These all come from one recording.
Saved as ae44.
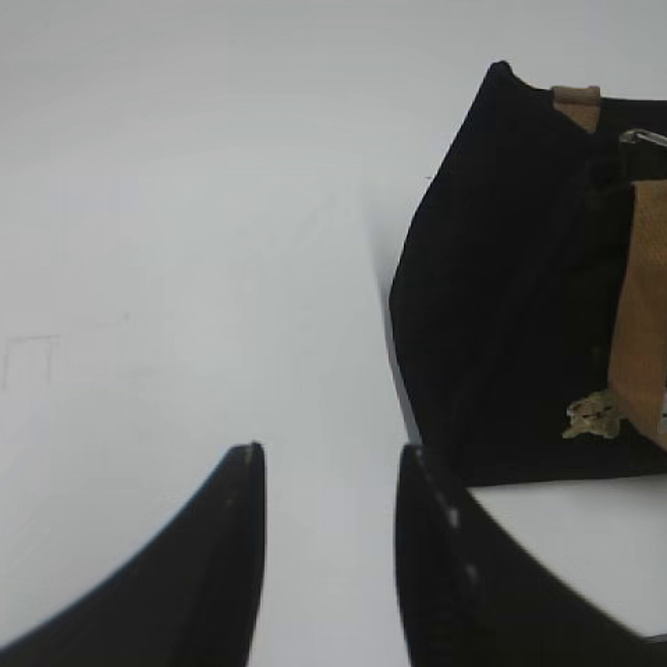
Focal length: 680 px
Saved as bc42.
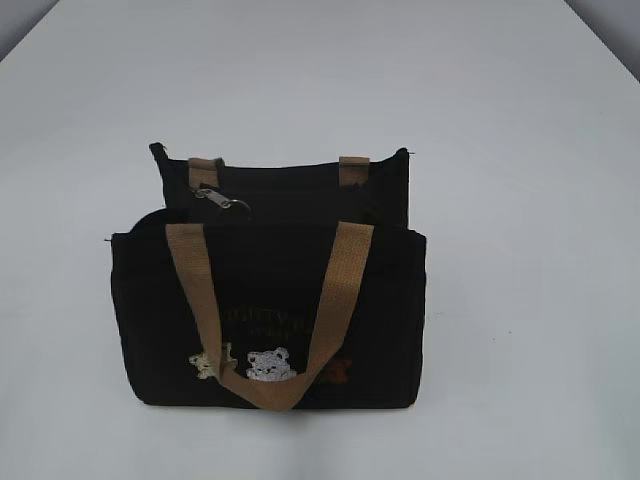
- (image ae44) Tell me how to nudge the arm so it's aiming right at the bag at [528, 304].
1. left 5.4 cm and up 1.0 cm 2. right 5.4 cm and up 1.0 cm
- 2
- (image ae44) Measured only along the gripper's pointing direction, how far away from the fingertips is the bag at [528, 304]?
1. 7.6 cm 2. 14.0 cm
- 1
